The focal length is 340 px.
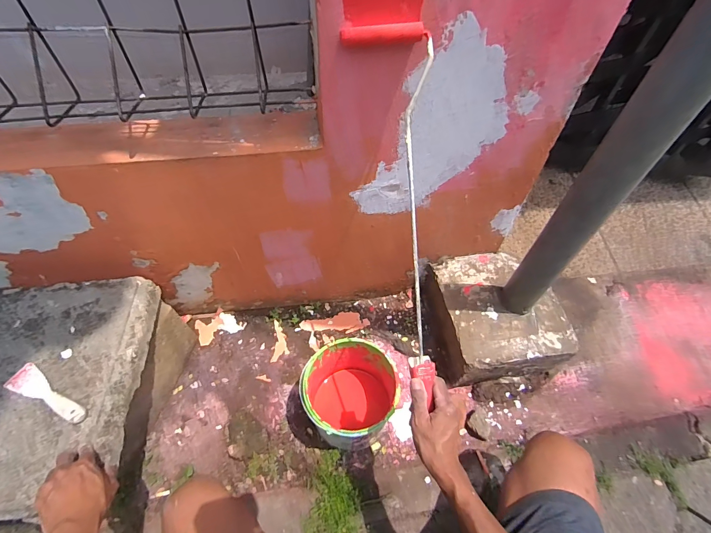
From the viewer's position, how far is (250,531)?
509 millimetres

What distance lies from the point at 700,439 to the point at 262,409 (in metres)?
0.997

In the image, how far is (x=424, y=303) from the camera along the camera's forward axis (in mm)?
962

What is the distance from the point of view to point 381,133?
565 mm

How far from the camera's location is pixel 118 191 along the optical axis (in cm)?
58.8

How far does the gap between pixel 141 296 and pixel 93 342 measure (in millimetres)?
113

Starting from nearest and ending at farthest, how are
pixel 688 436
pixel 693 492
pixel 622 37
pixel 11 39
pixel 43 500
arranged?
pixel 43 500, pixel 11 39, pixel 693 492, pixel 688 436, pixel 622 37

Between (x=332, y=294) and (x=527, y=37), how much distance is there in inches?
26.57

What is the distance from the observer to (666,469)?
2.401ft

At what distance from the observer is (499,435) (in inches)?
30.66

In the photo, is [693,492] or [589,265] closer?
[693,492]

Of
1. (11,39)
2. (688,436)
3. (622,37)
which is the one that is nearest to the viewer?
(11,39)

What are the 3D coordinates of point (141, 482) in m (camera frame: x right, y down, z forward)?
(-0.442, 0.446, 0.712)

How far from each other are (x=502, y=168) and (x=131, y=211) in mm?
702

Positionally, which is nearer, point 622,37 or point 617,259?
point 622,37

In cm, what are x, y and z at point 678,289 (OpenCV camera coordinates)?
(95.1, 6.9, 101.6)

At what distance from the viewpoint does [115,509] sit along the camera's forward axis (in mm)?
681

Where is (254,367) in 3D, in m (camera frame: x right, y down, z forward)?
(-0.257, 0.257, 0.875)

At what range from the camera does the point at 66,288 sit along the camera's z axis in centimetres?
70.4

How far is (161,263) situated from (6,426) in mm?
358

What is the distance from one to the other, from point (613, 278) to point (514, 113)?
75.0 cm

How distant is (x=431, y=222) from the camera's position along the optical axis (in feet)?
2.504

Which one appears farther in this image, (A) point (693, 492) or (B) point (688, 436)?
(B) point (688, 436)
